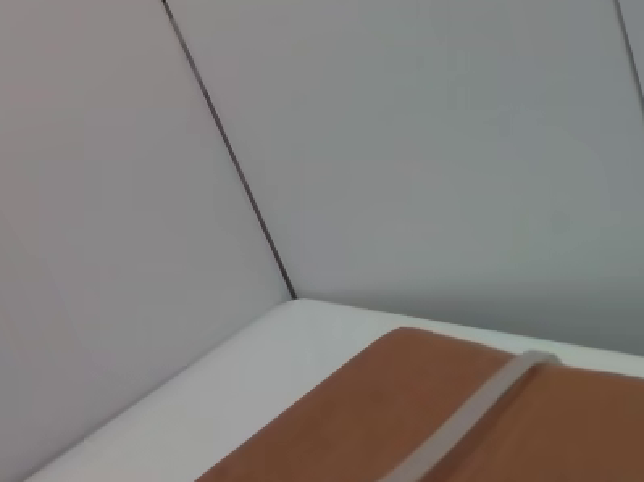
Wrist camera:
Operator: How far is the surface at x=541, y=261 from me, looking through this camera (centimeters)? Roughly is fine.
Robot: 71 centimeters
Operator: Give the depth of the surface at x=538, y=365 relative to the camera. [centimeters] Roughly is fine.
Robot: 38 centimeters
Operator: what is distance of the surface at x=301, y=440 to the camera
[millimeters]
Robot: 403 millimeters
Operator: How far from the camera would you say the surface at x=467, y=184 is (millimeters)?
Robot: 726 millimeters
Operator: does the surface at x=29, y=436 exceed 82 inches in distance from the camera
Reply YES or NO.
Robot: NO
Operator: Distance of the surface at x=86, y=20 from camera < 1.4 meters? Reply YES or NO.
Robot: YES
